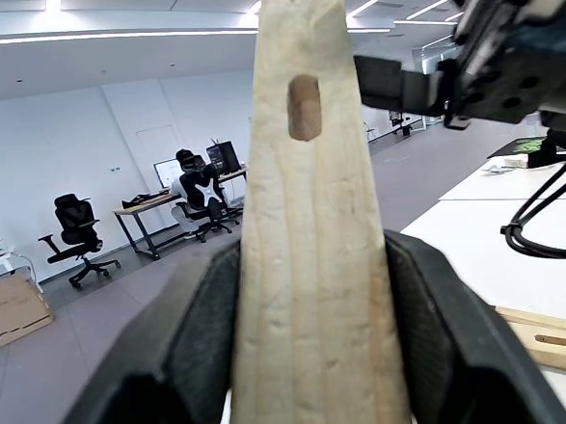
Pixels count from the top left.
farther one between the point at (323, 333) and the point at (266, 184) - the point at (266, 184)
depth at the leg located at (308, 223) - 0.084 m
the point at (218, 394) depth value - 0.065 m
